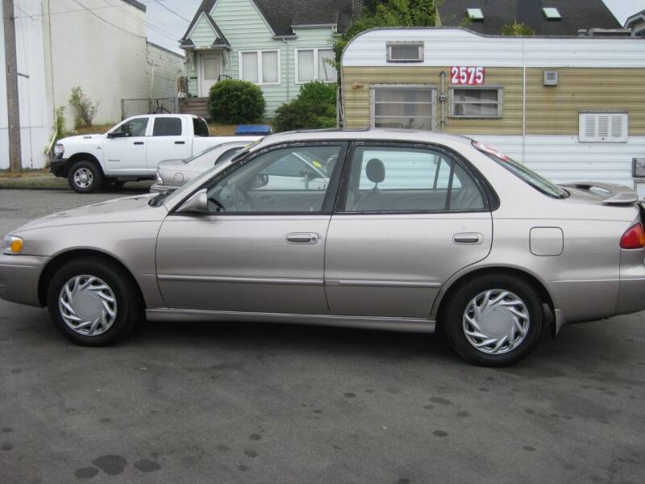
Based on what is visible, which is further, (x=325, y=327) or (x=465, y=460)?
(x=325, y=327)

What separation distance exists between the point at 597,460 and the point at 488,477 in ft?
2.03

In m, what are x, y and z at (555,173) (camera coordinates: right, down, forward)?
(3.68, -1.08, 11.59)

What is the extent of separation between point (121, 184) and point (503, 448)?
1662 cm

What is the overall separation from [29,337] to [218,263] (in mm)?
1694

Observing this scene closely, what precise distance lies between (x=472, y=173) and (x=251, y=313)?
5.92ft

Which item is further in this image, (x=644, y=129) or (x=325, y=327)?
(x=644, y=129)

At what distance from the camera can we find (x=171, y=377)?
4.75 meters

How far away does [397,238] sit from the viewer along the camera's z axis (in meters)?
4.88

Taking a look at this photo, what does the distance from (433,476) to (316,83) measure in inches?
1005

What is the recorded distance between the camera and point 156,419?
160 inches

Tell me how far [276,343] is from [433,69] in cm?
692

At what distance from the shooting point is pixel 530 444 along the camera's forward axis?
12.5ft

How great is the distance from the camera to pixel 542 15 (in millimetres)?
27000

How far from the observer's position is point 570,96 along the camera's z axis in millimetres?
11383

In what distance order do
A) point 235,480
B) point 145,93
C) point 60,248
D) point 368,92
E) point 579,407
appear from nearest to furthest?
point 235,480, point 579,407, point 60,248, point 368,92, point 145,93

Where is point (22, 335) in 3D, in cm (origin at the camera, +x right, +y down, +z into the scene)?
(-230, 72, 561)

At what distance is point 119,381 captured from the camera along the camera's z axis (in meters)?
4.65

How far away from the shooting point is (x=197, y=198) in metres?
5.04

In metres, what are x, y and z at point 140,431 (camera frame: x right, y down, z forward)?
(-0.97, 1.01, 3.92)

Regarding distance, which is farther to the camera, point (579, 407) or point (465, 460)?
point (579, 407)

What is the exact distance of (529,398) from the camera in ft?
14.7

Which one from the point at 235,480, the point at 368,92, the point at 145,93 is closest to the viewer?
the point at 235,480
